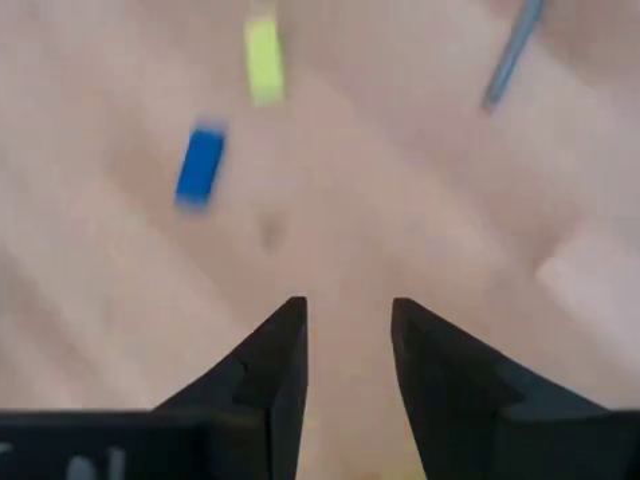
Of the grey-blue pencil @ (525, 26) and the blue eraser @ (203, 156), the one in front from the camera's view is the grey-blue pencil.
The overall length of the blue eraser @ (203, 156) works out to 4.9 cm.
